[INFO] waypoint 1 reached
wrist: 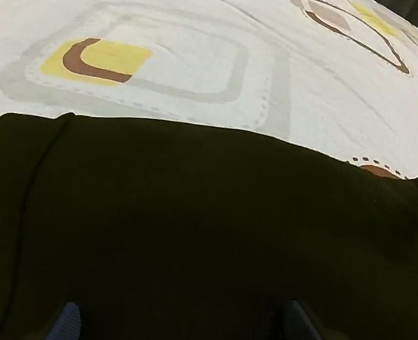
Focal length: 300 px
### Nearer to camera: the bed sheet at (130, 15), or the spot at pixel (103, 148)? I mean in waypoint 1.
The spot at pixel (103, 148)

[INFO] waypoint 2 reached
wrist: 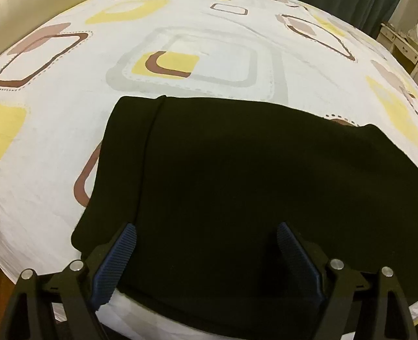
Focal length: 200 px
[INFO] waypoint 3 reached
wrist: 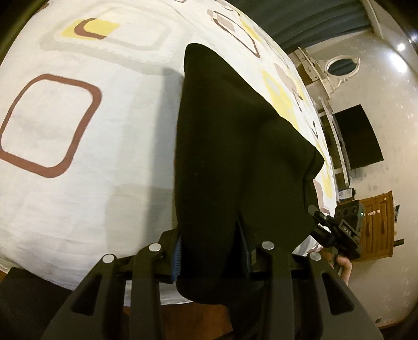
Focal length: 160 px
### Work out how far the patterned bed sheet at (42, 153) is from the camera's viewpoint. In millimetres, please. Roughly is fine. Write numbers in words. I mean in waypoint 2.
One hundred fifty-three millimetres

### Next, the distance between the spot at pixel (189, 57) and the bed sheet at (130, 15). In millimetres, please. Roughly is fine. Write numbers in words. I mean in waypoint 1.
One hundred sixteen millimetres

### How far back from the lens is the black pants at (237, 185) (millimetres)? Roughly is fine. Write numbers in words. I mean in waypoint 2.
One hundred thirty-five millimetres

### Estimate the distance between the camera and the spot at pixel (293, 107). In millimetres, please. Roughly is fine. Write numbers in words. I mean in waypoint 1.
Two hundred forty-nine millimetres

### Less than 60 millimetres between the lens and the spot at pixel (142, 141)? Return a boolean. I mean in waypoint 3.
False

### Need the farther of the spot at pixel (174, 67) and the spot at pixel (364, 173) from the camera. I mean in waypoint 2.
The spot at pixel (174, 67)

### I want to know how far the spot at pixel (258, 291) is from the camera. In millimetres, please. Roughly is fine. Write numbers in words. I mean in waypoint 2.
One hundred seven millimetres

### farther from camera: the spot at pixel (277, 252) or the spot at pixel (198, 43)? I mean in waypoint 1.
The spot at pixel (198, 43)

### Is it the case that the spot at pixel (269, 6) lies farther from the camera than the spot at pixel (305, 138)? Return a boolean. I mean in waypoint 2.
True

